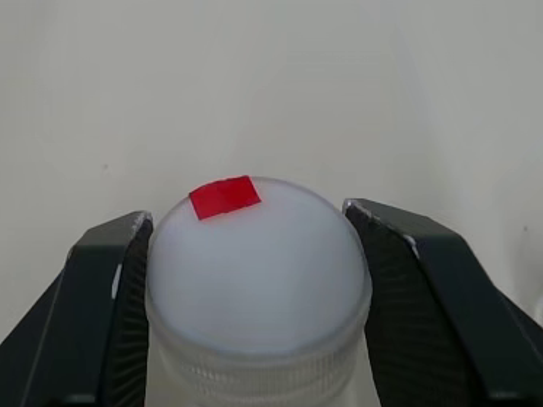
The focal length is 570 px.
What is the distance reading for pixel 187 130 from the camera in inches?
5.77

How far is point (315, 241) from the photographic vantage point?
0.288 ft

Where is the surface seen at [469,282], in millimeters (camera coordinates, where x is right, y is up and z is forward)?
(23, -9, 70)

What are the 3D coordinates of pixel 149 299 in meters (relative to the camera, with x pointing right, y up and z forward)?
(-0.018, -0.014, 0.083)

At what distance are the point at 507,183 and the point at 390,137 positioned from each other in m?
0.029

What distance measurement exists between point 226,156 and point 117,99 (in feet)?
0.117

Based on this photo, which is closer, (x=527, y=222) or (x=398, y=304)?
(x=398, y=304)

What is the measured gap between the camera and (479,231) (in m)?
0.135

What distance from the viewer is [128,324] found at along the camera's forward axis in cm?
7.0

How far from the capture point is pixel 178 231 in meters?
0.088

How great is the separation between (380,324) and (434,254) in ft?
0.056

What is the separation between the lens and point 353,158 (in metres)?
0.145

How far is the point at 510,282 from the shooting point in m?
0.127

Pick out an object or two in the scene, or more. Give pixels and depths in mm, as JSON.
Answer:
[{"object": "white cap", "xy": [259, 266], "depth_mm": 83}]

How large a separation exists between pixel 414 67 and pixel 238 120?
54 millimetres

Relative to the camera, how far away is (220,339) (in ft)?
0.252

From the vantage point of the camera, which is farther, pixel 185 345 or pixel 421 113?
pixel 421 113
